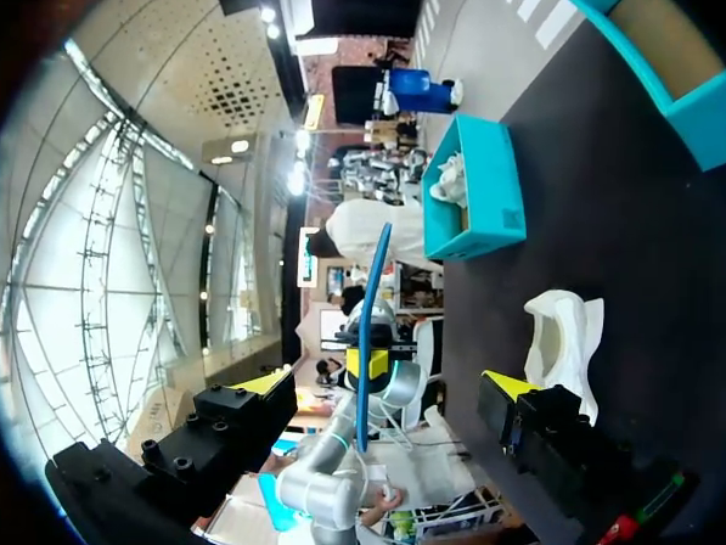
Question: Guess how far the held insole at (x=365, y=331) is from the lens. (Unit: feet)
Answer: 0.8 ft.

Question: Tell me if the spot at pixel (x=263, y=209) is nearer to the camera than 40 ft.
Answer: Yes.

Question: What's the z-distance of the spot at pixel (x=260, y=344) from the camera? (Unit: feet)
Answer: 23.0 ft.

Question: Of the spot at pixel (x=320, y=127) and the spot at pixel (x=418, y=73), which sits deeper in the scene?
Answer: The spot at pixel (x=320, y=127).

